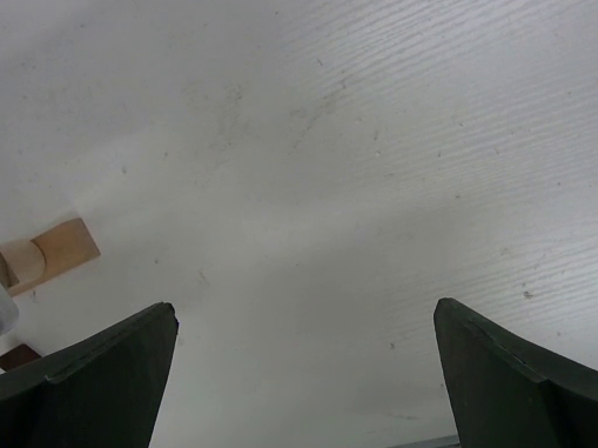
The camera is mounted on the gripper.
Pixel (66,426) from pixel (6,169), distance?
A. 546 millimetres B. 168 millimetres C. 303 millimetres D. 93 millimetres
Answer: C
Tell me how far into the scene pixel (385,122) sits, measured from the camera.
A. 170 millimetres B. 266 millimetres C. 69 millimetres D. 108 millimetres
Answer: B
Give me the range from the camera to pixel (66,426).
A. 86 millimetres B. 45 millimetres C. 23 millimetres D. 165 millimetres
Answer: A
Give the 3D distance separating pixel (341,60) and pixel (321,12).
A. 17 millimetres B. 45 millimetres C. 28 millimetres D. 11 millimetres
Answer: C
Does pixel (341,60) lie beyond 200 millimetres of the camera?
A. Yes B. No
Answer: A
